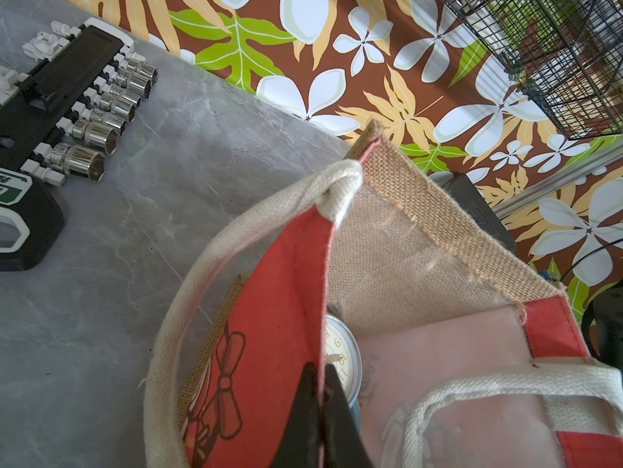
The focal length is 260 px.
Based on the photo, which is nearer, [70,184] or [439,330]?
[439,330]

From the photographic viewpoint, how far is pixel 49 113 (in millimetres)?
268

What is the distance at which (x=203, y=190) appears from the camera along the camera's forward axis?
1.117 feet

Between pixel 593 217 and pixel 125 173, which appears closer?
pixel 125 173

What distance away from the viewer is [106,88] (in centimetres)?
31.6

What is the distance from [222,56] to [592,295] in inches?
39.07

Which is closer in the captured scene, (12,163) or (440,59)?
(12,163)

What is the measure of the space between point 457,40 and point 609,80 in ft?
0.916

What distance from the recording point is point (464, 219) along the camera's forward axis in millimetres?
167

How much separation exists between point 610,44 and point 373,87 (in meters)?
0.380

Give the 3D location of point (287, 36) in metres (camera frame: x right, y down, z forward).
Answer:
(-0.038, -0.305, 0.429)

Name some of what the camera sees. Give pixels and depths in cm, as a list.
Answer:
- black rack [39,98]: 26.9 cm

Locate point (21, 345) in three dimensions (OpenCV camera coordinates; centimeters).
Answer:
(-22.0, 7.9, 20.4)

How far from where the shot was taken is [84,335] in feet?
0.739

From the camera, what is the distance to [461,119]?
579mm

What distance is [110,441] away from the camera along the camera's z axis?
0.680 feet

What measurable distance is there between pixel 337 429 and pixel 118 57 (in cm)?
45.0

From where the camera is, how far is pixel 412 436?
0.690 ft
